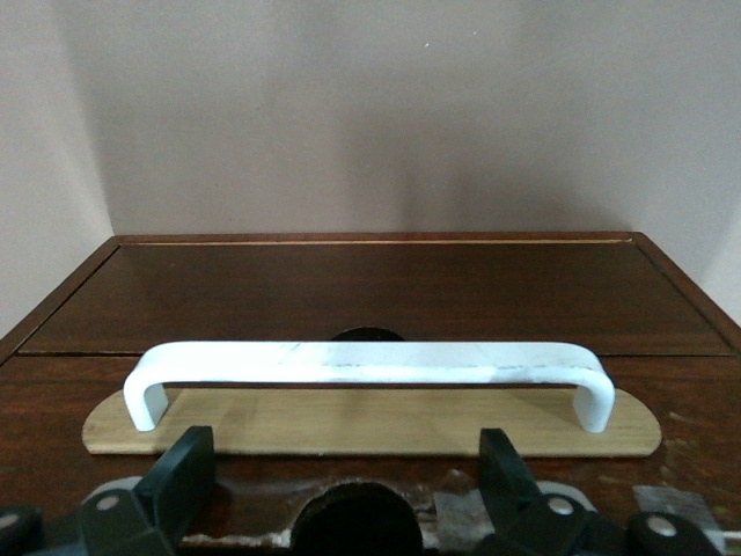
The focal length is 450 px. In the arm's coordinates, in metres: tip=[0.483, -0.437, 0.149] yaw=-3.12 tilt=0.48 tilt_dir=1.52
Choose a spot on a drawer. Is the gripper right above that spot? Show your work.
Drawer: at (371, 314)
Spot straight below the gripper: (365, 246)
Gap right in the image: about 0.007 m
Gap up in the image: about 0.009 m (measured in the arm's xy plane; from this camera angle, the point appears below the landing spot)
Image right, in the arm's axes = (cos(yaw), sin(yaw)) = (cos(-3.12), sin(-3.12)) = (-1.000, -0.022)
Image up, in the arm's axes = (-sin(yaw), cos(yaw)) = (0.022, -1.000)
Move = gap right * image right + gap up * image up = 0.007 * (-1.000, -0.022) + 0.009 * (0.022, -1.000) = (-0.007, -0.009) m
Goal = tip + move = (0.483, -0.437) + (-0.007, -0.009) = (0.476, -0.446) m
Distance to move = sqrt((-0.007)^2 + (-0.009)^2) = 0.011 m
Lined up (within 0.02 m)? 0.011 < 0.02, so yes
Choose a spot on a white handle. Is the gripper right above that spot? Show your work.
White handle: at (367, 368)
Spot straight below the gripper: (365, 246)
Gap right in the image: about 0.009 m
Gap up in the image: about 0.044 m (measured in the arm's xy plane; from this camera angle, the point appears below the landing spot)
Image right, in the arm's axes = (cos(yaw), sin(yaw)) = (cos(-3.12), sin(-3.12)) = (-1.000, -0.022)
Image up, in the arm's axes = (-sin(yaw), cos(yaw)) = (0.022, -1.000)
Move = gap right * image right + gap up * image up = 0.009 * (-1.000, -0.022) + 0.044 * (0.022, -1.000) = (-0.008, -0.044) m
Goal = tip + move = (0.483, -0.437) + (-0.008, -0.044) = (0.475, -0.481) m
Distance to move = sqrt((-0.008)^2 + (-0.044)^2) = 0.045 m
Lined up (within 0.02 m)? 0.045 >= 0.02, so no
